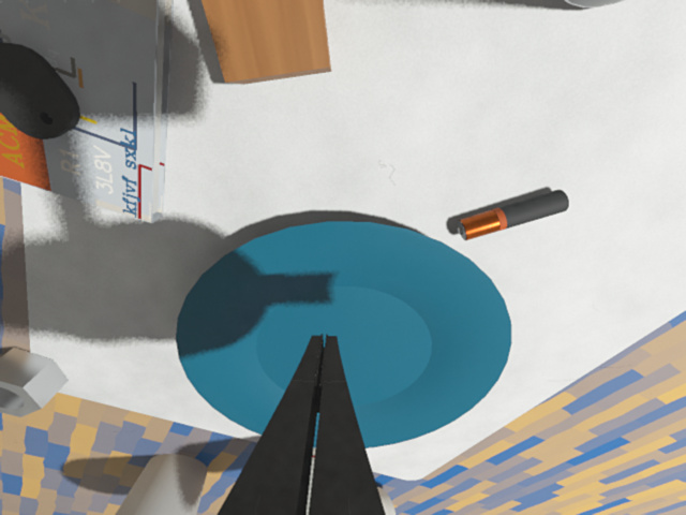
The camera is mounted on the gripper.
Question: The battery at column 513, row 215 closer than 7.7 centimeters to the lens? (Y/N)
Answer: N

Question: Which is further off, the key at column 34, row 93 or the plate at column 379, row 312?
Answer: plate

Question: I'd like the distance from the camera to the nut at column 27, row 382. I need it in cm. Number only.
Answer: 16.7

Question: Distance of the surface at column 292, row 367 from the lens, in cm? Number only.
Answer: 18.1

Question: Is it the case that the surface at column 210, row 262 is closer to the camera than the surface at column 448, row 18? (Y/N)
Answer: N

